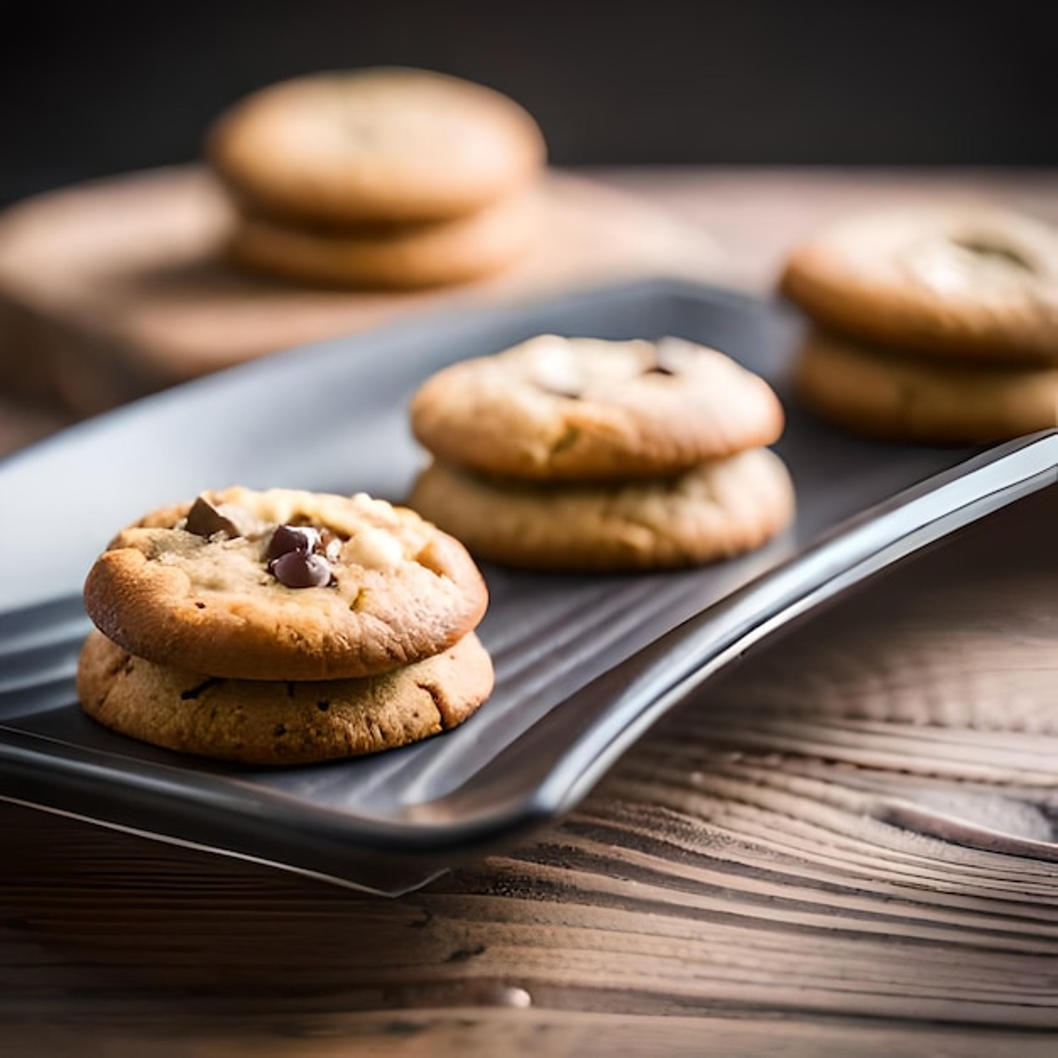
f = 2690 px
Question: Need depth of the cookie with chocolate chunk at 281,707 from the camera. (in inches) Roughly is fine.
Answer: 17 inches.

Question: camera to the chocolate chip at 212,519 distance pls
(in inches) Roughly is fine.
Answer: 18 inches.

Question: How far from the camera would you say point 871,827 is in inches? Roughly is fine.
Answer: It's about 17 inches away.

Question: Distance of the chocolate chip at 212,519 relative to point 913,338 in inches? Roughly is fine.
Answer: Estimated: 7 inches.

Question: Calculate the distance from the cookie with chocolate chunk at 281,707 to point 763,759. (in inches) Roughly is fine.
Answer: About 3 inches, straight-line.

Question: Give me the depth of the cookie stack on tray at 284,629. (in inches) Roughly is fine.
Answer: 16 inches, roughly.

